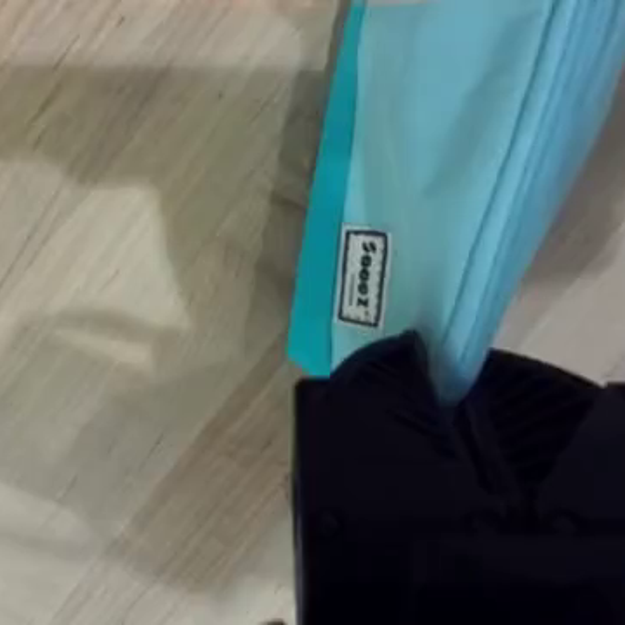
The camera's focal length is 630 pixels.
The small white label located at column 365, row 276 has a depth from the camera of eight inches.
